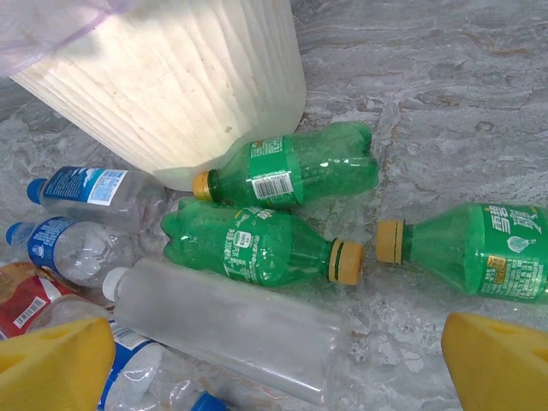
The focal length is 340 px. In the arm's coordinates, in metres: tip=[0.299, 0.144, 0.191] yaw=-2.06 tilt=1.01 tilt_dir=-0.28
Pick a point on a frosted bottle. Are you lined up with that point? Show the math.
Frosted bottle: pixel (284, 342)
Spot straight below the gripper: (355, 372)
Offset right in the picture ≈ -0.035 m
Offset up in the picture ≈ 0.014 m
Picture right, in the arm's axes = (cos(yaw), sin(yaw)) = (cos(-2.06), sin(-2.06)) = (-0.470, -0.883)
Picture up, in the arm's axes = (-sin(yaw), cos(yaw)) = (0.883, -0.470)
Move = offset right × picture right + offset up × picture up = -0.035 × (-0.470, -0.883) + 0.014 × (0.883, -0.470) = (0.029, 0.024) m
New position = tip + move = (0.299, 0.144) + (0.029, 0.024) = (0.328, 0.168) m
Distance to move = √(0.029² + 0.024²) = 0.038 m
Lined up (within 0.02 m)? 0.038 ≥ 0.02, so no
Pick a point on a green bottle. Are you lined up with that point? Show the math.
Green bottle: pixel (485, 248)
Spot straight below the gripper: (355, 372)
Offset right in the picture ≈ 0.090 m
Offset up in the picture ≈ 0.057 m
Picture right, in the arm's axes = (cos(yaw), sin(yaw)) = (cos(-2.06), sin(-2.06)) = (-0.470, -0.883)
Picture up, in the arm's axes = (-sin(yaw), cos(yaw)) = (0.883, -0.470)
Move = offset right × picture right + offset up × picture up = 0.090 × (-0.470, -0.883) + 0.057 × (0.883, -0.470) = (0.008, -0.106) m
New position = tip + move = (0.299, 0.144) + (0.008, -0.106) = (0.307, 0.038) m
Distance to move = √(0.008² + (-0.106)²) = 0.106 m
Lined up (within 0.02 m)? 0.106 ≥ 0.02, so no
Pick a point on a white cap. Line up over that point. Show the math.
White cap: pixel (115, 274)
Spot straight below the gripper: (355, 372)
Offset right in the picture ≈ -0.185 m
Offset up in the picture ≈ 0.078 m
Picture right, in the arm's axes = (cos(yaw), sin(yaw)) = (cos(-2.06), sin(-2.06)) = (-0.470, -0.883)
Picture up, in the arm's axes = (-sin(yaw), cos(yaw)) = (0.883, -0.470)
Move = offset right × picture right + offset up × picture up = -0.185 × (-0.470, -0.883) + 0.078 × (0.883, -0.470) = (0.156, 0.127) m
New position = tip + move = (0.299, 0.144) + (0.156, 0.127) = (0.455, 0.271) m
Distance to move = √(0.156² + 0.127²) = 0.201 m
Lined up to begin with (within 0.02 m)? 0.201 ≥ 0.02, so no
